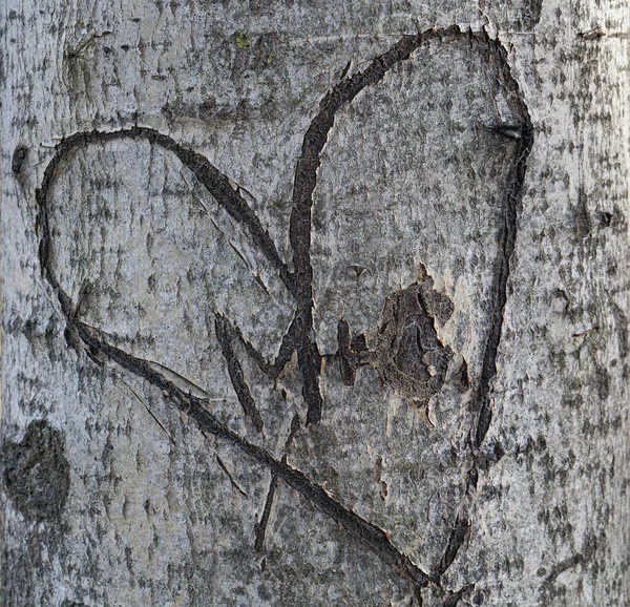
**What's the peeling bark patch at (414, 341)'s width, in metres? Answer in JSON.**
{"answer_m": 0.031}

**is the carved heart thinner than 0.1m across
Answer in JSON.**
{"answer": false}

